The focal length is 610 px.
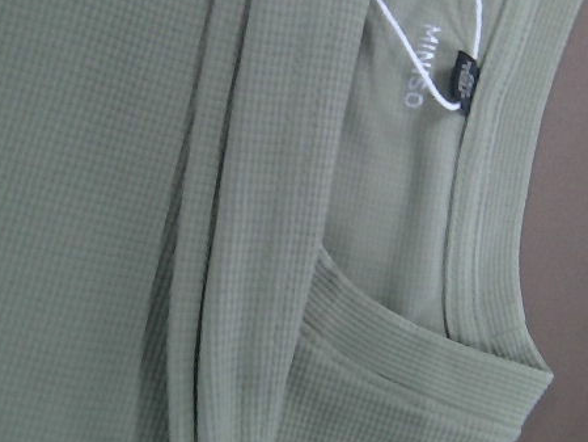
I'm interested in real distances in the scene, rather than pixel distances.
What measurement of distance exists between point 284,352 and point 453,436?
2.31 inches

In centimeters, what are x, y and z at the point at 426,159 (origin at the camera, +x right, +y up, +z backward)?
(3.9, 1.8, -18.1)

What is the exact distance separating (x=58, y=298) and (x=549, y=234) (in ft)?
0.494

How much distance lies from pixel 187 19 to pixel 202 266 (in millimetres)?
66

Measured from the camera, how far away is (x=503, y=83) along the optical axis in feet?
0.620

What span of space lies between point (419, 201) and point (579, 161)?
6.0cm

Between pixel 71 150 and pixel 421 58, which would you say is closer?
pixel 71 150

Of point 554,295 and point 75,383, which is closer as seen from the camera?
point 75,383

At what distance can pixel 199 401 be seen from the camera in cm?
16.5

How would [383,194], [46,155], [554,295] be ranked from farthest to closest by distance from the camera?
[554,295] → [383,194] → [46,155]

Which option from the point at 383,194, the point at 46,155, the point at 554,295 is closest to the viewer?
the point at 46,155

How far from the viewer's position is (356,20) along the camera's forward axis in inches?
6.59

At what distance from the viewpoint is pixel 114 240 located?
159 mm

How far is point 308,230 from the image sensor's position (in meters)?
0.170

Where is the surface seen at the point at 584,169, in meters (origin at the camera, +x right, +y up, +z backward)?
(0.095, 0.017, -0.200)

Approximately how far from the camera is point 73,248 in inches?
6.13

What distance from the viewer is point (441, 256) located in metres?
0.185

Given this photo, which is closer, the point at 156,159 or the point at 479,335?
the point at 156,159

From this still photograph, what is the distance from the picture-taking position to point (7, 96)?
5.93 inches

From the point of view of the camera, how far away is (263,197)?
0.166 meters

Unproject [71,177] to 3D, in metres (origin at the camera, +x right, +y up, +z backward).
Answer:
(-0.057, 0.011, -0.155)

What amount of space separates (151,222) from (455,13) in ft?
0.352

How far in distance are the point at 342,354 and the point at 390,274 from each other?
1.08 inches
